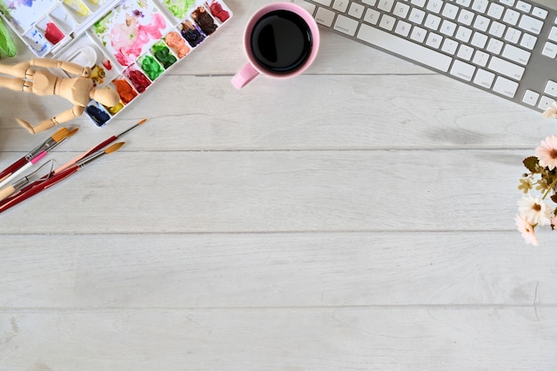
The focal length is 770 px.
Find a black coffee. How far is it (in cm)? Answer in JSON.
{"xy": [281, 42], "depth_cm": 72.3}
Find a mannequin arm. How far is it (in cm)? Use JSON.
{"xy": [52, 120], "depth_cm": 72.9}
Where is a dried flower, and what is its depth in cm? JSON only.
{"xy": [534, 210], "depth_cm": 67.0}
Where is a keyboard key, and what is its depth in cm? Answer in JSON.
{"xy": [404, 47], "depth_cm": 74.2}
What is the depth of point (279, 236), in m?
0.757
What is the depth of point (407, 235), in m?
0.757
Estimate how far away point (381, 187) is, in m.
0.757
